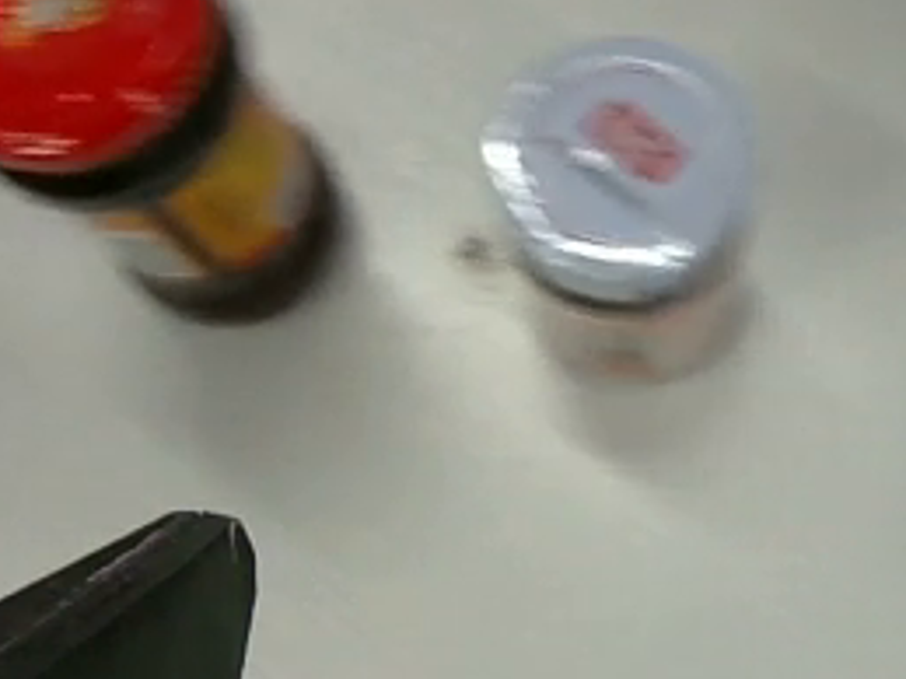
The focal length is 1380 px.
Depth estimate for the white-lidded jar at (620, 148), please.
1) 6.0 inches
2) 53.1 inches
3) 25.6 inches
4) 12.4 inches
4)
How wide is the white-lidded jar at (620, 148), so I know how far to open the claw?
1) 3.2 inches
2) 2.2 inches
2)
What distance separates the red-lidded jar at (75, 50) from the camera?
1) 5.9 inches
2) 11.1 inches
3) 21.0 inches
4) 39.8 inches
2)
